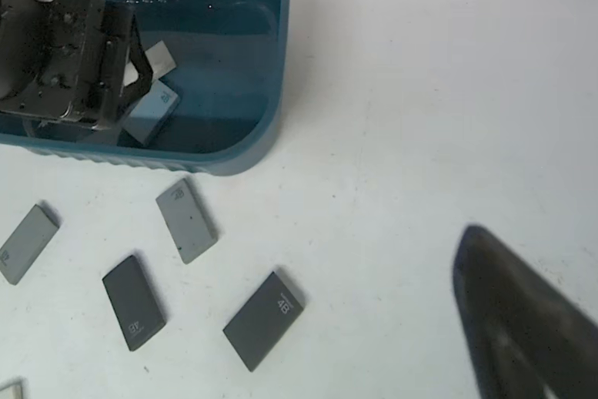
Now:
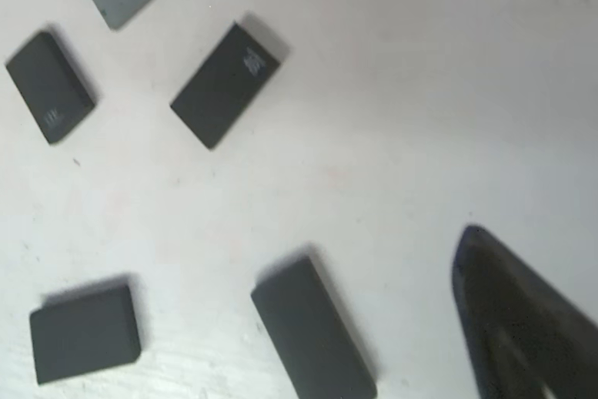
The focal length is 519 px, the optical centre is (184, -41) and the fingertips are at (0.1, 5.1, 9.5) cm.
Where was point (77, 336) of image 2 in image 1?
out of view
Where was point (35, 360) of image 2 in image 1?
out of view
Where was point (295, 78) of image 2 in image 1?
[313, 322]
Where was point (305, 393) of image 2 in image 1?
out of view
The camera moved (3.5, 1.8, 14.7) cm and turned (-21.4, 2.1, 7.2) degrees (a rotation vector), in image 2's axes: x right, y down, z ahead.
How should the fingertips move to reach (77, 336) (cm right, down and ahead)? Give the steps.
In image 1: out of view, so can't triangulate
Depth ≈ 21.4 cm
Right of the camera ≈ -4.5 cm
Down from the camera ≈ 14.5 cm
From the fingertips = (right, down, depth) − fingertips = (-4.5, 14.5, 21.4) − (0.1, 5.1, 9.5) = (-4.6, 9.4, 11.9) cm
Between the fingers? no
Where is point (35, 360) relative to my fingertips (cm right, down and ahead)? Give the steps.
In image 1: out of view, so can't triangulate
Depth ≈ 21.5 cm
Right of the camera ≈ -6.2 cm
Down from the camera ≈ 15.5 cm
From the fingertips = (right, down, depth) − fingertips = (-6.2, 15.5, 21.5) − (0.1, 5.1, 9.5) = (-6.3, 10.4, 12.0) cm
Between the fingers? no
